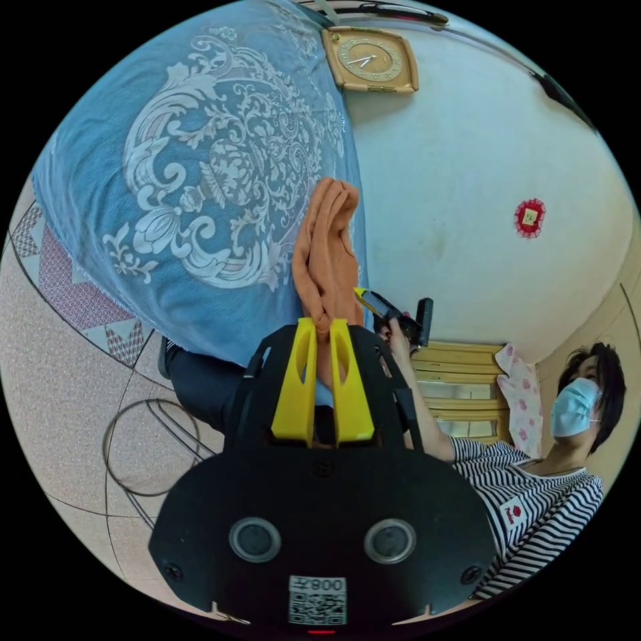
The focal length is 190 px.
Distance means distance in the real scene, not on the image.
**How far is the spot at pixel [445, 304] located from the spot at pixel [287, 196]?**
194.3 cm

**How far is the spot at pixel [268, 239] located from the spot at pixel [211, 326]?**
14.4 cm

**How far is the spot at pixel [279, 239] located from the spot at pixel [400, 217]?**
119.3 cm

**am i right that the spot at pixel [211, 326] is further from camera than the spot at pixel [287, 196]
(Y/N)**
N

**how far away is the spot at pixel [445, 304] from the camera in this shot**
168.9 cm

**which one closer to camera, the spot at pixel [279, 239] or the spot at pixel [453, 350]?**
the spot at pixel [279, 239]

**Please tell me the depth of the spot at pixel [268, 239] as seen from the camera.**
24.6 cm

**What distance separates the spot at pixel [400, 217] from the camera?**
110.3 cm

